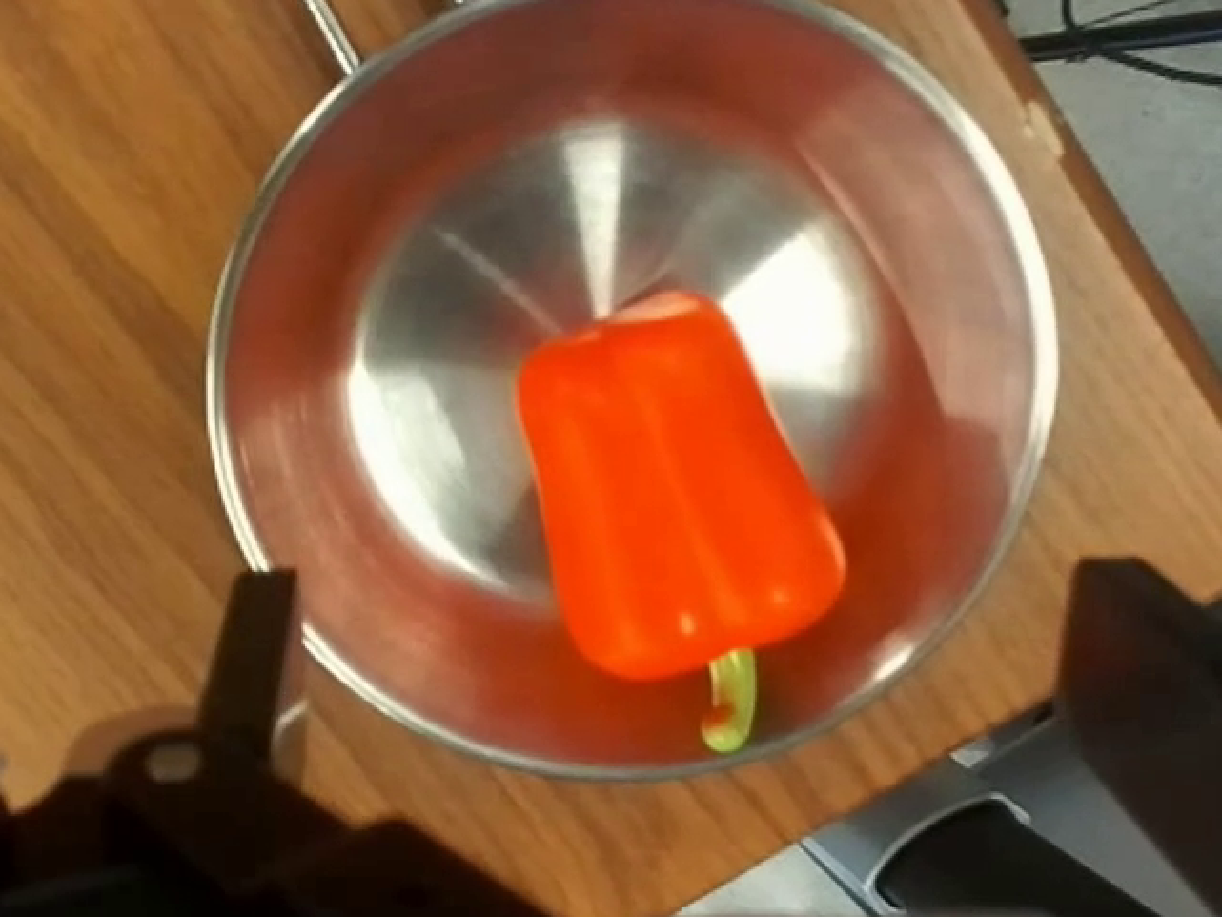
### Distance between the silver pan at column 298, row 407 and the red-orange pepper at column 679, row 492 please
7.1 centimetres

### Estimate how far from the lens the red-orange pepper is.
22.1 centimetres

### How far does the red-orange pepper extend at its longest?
6.9 centimetres

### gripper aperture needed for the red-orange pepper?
4.5 centimetres

